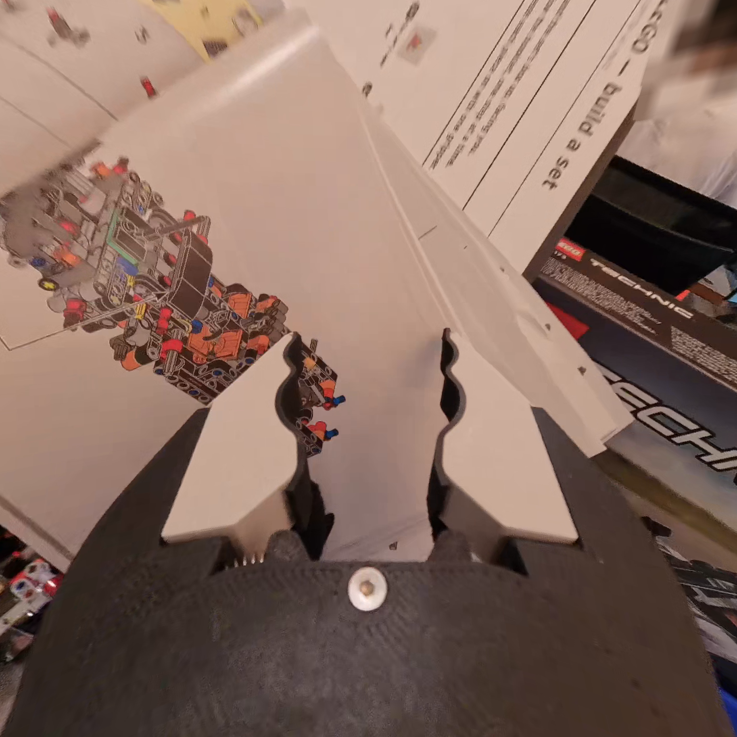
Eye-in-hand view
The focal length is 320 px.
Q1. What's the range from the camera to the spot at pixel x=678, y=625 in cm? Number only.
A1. 5.0

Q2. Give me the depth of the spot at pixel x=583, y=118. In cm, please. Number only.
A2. 15.1

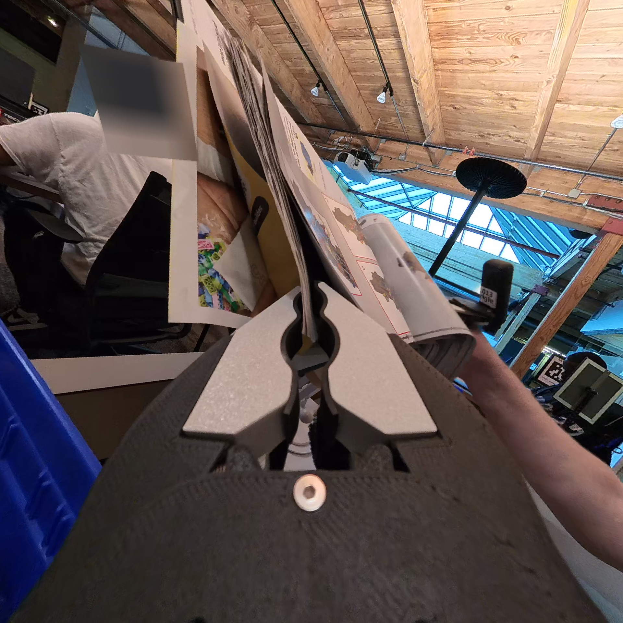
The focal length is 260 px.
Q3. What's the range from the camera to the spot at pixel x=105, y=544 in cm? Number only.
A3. 4.3

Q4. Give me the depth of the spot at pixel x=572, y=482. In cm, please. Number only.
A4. 38.8

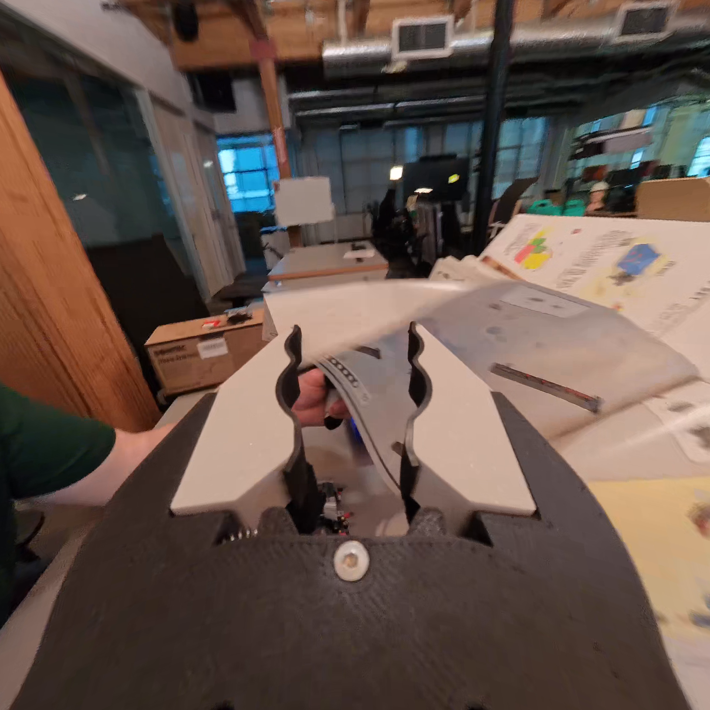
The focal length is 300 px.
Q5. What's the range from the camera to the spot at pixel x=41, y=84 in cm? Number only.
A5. 228.1

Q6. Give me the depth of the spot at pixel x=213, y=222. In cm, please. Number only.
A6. 482.0

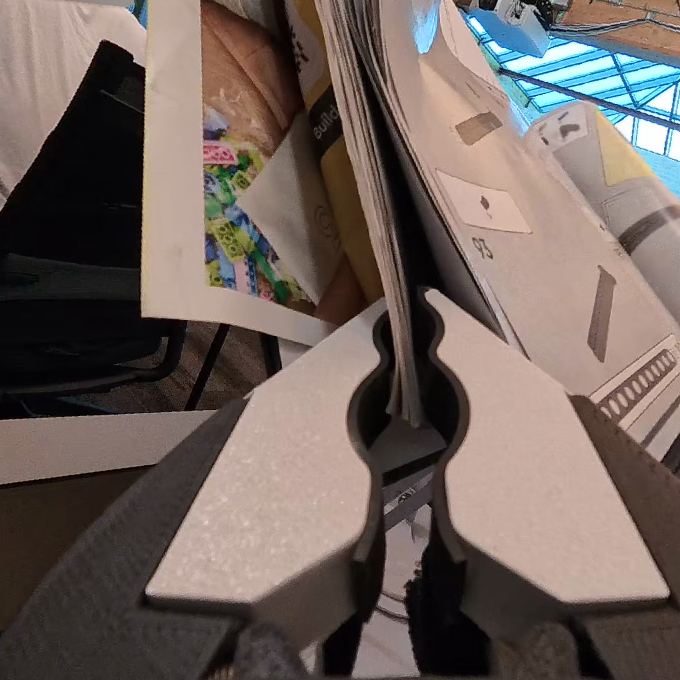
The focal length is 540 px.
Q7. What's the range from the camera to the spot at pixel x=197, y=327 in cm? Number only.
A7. 241.7

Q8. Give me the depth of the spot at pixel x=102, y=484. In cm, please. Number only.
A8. 36.5

